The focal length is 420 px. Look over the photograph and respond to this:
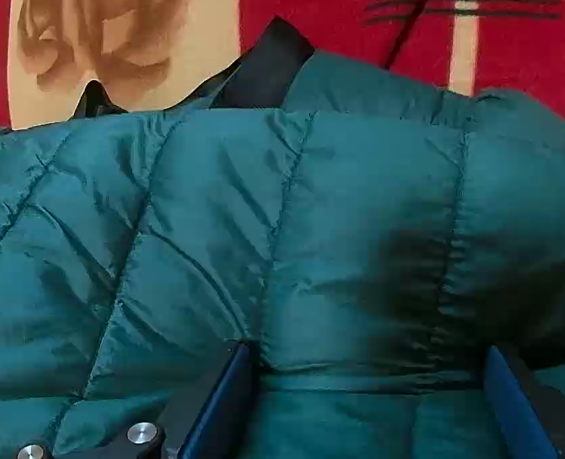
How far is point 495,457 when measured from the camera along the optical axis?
7.7cm

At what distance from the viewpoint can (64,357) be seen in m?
0.106

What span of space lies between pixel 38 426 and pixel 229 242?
7.9cm

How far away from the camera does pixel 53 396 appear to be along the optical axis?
10.3 centimetres

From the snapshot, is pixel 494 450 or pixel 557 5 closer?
pixel 494 450

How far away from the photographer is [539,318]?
0.092 m

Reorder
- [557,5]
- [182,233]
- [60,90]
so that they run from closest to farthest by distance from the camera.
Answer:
[182,233] → [557,5] → [60,90]

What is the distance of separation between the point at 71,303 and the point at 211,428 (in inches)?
2.42

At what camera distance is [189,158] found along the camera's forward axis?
12.8 centimetres

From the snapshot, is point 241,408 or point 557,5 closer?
point 241,408

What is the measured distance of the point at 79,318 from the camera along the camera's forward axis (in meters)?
0.112

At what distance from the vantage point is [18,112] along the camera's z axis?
31.9 centimetres

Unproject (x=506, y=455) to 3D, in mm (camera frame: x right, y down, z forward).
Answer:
(51, 54, 77)

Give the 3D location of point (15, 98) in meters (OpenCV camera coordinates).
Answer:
(-0.253, -0.119, 0.316)

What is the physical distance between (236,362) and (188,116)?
86 millimetres

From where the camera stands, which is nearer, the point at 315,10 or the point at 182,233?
the point at 182,233

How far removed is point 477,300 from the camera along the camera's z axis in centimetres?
9.6

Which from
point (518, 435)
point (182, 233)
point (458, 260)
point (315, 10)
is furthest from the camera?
point (315, 10)

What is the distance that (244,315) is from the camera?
110 millimetres

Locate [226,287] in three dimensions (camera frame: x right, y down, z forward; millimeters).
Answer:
(-15, 16, 113)

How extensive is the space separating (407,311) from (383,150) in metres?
0.044

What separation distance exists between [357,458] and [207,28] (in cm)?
23.3

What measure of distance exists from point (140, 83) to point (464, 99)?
0.664 feet
